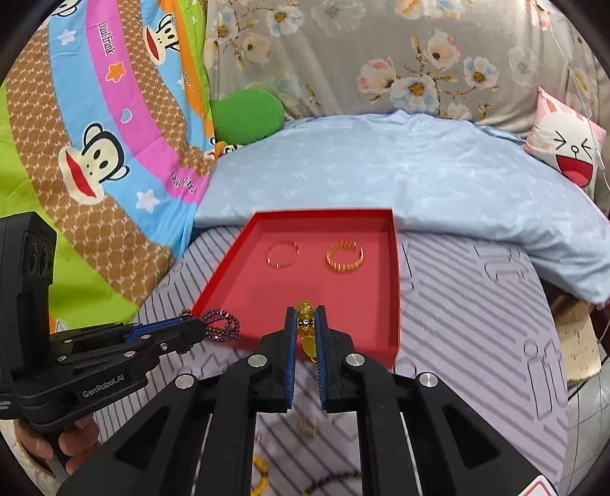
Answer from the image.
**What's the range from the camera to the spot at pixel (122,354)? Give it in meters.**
Approx. 0.088 m

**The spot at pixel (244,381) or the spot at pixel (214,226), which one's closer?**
The spot at pixel (244,381)

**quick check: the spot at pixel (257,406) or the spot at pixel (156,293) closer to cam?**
The spot at pixel (257,406)

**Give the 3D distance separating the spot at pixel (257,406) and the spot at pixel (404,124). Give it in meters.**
Approx. 1.006 m

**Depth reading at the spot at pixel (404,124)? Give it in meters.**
Approx. 0.779 m

